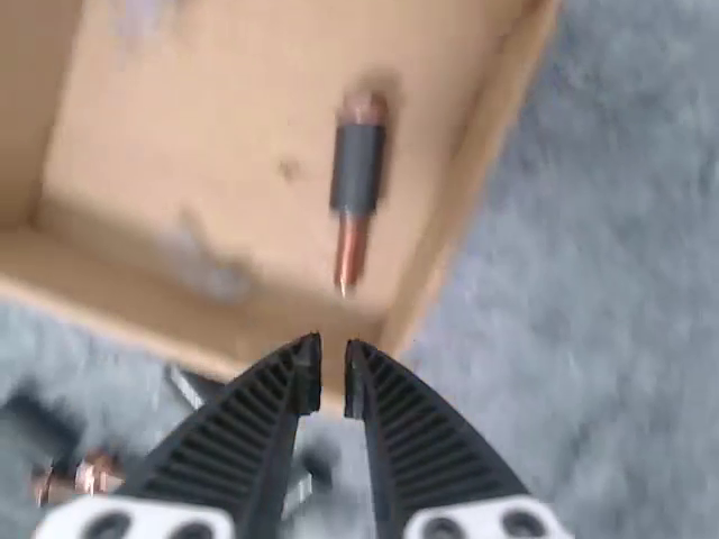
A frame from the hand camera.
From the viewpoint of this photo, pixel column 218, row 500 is 8.2 cm away.
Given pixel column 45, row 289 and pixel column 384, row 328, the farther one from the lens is pixel column 384, row 328.
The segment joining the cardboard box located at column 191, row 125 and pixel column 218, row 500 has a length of 15.0 cm.
